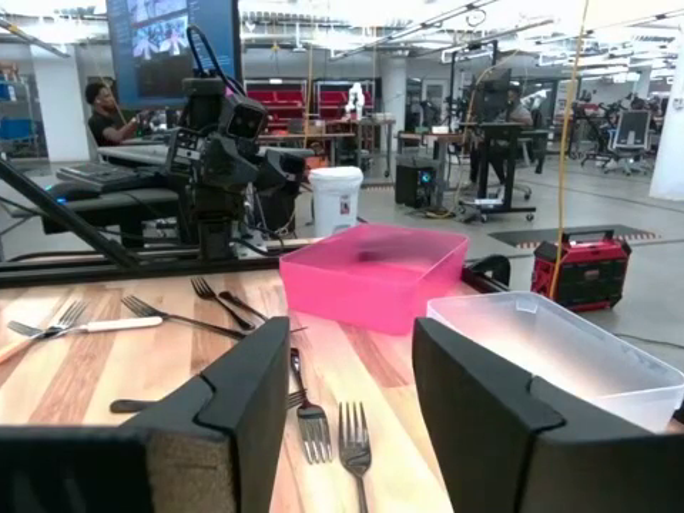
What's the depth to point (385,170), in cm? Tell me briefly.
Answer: The depth of point (385,170) is 556.9 cm.
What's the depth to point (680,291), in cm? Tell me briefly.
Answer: The depth of point (680,291) is 295.1 cm.
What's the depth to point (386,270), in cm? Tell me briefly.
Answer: The depth of point (386,270) is 75.9 cm.
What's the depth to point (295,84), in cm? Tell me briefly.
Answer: The depth of point (295,84) is 504.2 cm.
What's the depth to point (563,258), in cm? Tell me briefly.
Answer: The depth of point (563,258) is 248.9 cm.
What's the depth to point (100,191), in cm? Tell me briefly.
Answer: The depth of point (100,191) is 104.4 cm.
